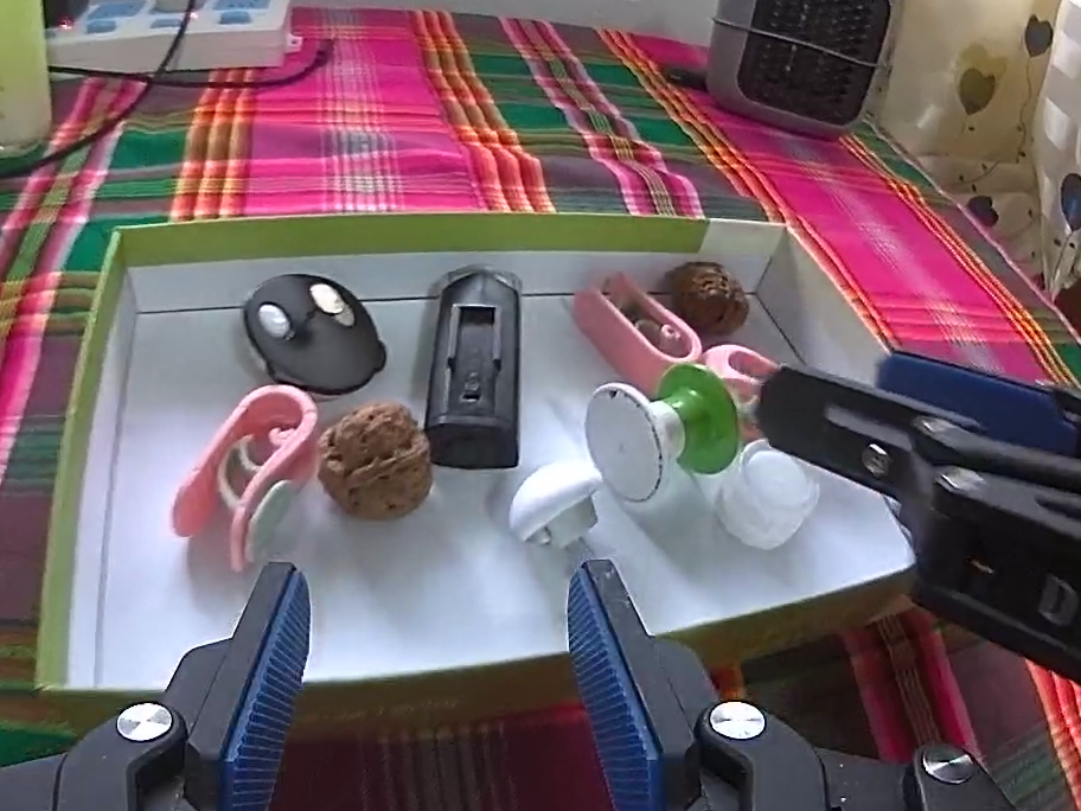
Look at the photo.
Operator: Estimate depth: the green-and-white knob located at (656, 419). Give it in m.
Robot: Around 0.179 meters.
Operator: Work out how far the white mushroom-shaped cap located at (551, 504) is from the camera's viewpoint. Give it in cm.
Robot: Close to 17.1 centimeters.
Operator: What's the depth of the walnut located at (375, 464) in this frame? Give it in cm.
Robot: It's roughly 16.8 centimeters from the lens.
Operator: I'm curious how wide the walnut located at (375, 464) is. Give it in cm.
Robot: About 2.7 centimeters across.
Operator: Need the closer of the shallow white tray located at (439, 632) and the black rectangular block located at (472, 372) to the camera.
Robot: Pretty sure it's the shallow white tray.
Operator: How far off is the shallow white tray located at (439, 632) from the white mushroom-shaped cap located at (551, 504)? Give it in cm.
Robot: Straight line: 4.1 centimeters.
